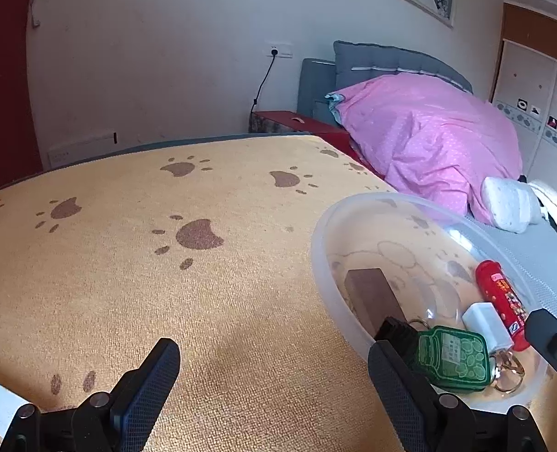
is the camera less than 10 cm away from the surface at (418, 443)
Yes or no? Yes
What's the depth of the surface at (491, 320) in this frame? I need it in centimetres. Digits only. 16.2
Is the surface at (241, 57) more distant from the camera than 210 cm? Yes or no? No
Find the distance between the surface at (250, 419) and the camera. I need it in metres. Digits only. 0.118
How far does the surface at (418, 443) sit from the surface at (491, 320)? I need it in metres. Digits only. 0.162
